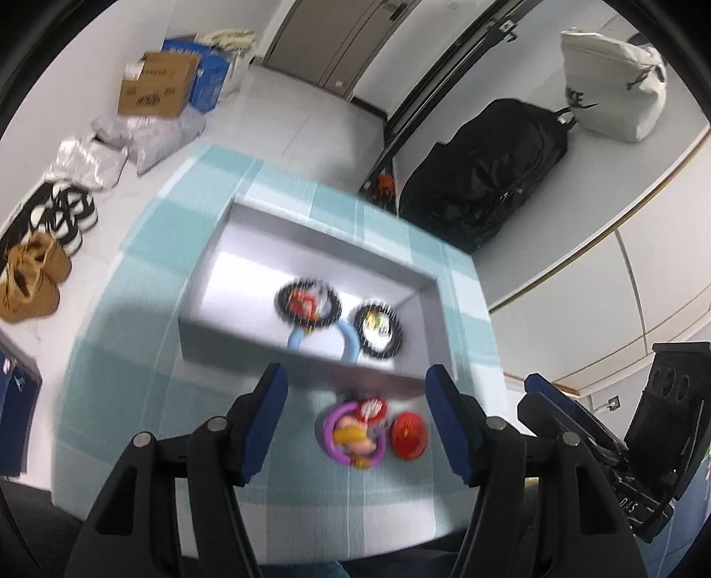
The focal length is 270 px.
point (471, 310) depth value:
14 inches.
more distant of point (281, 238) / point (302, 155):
Point (302, 155).
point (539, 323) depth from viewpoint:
23 inches.
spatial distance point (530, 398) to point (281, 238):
8 inches.
